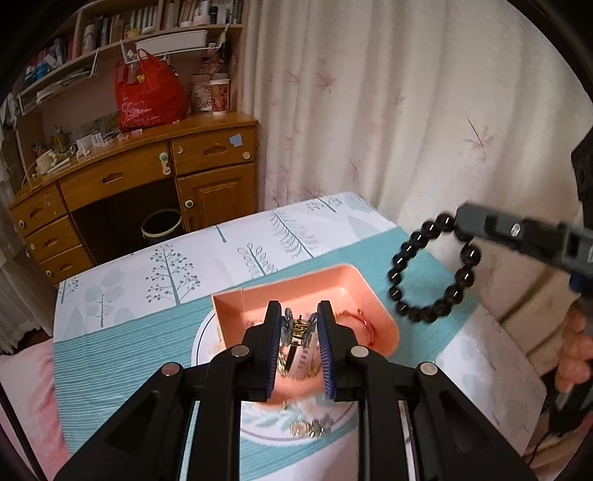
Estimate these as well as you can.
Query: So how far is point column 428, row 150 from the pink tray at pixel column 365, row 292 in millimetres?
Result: 273 mm
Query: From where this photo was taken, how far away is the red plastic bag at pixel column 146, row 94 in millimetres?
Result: 575 mm
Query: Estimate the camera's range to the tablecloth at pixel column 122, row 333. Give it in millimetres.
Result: 220 mm
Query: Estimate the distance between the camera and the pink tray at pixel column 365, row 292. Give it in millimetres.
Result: 267 mm
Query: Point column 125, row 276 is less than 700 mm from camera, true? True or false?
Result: true
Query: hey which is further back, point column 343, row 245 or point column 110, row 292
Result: point column 343, row 245
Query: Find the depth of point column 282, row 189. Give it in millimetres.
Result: 780 mm
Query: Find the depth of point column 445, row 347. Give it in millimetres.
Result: 247 mm
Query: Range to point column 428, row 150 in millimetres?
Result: 319 mm
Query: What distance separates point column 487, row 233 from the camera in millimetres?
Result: 95 mm
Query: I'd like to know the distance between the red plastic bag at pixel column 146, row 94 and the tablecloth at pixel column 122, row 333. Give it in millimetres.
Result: 857 mm
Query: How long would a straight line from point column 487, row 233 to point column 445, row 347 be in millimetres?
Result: 234 mm
